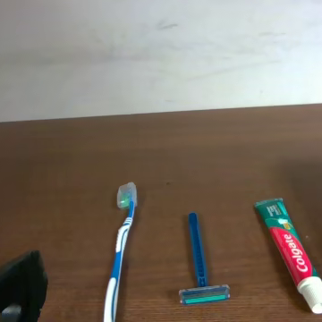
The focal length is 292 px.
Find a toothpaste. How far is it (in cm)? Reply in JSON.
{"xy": [291, 253], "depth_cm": 28.0}
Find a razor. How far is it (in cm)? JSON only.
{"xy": [196, 260], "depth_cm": 29.6}
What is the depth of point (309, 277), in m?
0.254
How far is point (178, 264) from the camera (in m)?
0.299
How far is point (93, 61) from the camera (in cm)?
57.8
